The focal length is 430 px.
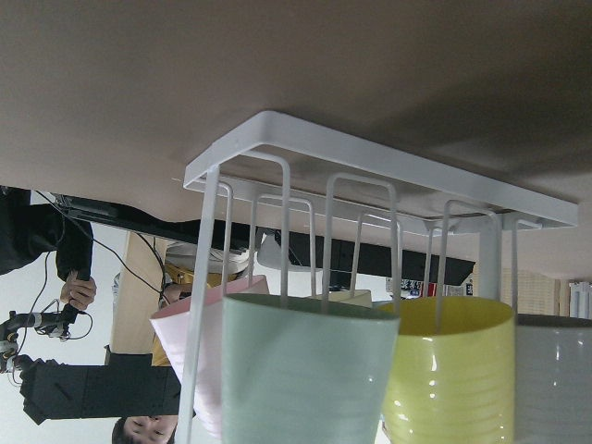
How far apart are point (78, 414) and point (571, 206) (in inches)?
43.41

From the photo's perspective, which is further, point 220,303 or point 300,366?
point 220,303

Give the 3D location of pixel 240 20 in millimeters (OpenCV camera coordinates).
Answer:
(-15, -55, 117)

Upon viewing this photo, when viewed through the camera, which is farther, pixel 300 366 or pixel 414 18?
pixel 300 366

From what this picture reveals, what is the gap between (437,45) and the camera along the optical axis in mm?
119

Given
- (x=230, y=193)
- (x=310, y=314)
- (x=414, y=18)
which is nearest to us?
(x=414, y=18)

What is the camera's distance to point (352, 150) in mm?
196

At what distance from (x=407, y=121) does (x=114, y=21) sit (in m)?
0.11

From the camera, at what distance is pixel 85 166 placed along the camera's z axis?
322mm

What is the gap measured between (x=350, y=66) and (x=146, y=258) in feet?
3.41

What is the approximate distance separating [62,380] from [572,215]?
1.09 m

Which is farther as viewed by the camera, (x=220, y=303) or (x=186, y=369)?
(x=220, y=303)

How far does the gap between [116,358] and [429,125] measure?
1.08 metres

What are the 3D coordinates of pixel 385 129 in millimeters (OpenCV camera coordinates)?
(39, -41, 187)

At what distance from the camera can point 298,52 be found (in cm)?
13.1

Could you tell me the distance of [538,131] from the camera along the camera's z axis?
171mm

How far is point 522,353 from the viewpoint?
21.9 centimetres

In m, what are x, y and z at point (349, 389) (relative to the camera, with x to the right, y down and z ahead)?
(0.019, 0.060, 0.156)

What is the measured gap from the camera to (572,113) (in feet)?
0.50

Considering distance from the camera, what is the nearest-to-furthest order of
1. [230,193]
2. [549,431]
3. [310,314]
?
[310,314] < [549,431] < [230,193]

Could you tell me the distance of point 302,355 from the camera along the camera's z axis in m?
0.15

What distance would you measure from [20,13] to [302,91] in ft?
0.29

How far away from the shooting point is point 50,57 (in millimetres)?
151
